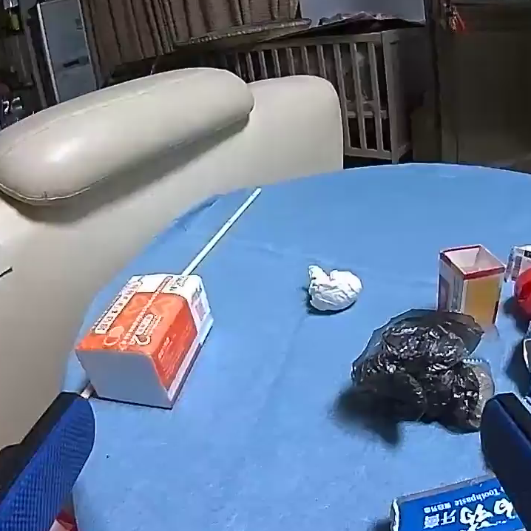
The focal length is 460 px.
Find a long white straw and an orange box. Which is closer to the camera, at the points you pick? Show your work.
Long white straw: pixel (254, 194), depth: about 89.4 cm
Orange box: pixel (139, 351), depth: about 39.9 cm
Depths: 39.9 < 89.4
Answer: orange box
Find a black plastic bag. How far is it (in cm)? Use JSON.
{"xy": [410, 367], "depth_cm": 36.7}
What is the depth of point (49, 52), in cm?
354.8
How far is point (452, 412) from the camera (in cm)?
36.1
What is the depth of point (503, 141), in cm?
218.3
